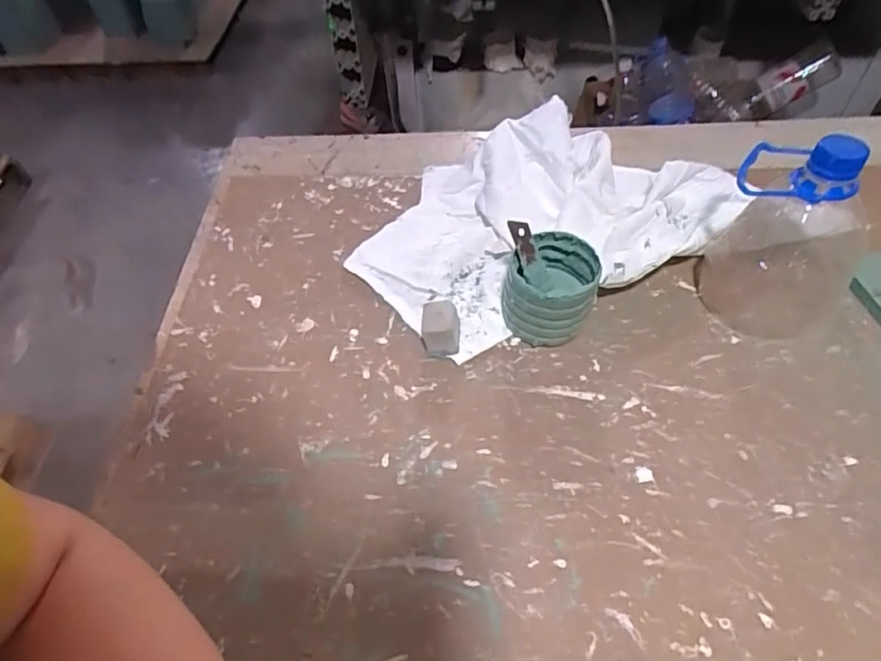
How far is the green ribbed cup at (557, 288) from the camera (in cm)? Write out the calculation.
Edges: (551, 231), (551, 346)
Real size ≈ 8.7 cm
Size in pixels = 346 - 231 = 115 px
Focal length ≈ 570 px
Depth = focal length * real size / size in pixels = 570 * 8.7 / 115 = 43.1 cm
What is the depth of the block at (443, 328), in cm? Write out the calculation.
Edges: (440, 300), (440, 357)
Real size ≈ 4.3 cm
Size in pixels = 357 - 300 = 57 px
Depth = focal length * real size / size in pixels = 570 * 4.3 / 57 = 43.0 cm
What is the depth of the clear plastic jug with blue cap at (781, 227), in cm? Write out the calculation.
Edges: (836, 132), (750, 335)
Real size ≈ 16.1 cm
Size in pixels = sqrt((836 - 750)^2 + (335 - 132)^2) = 220 px
Depth = focal length * real size / size in pixels = 570 * 16.1 / 220 = 41.7 cm
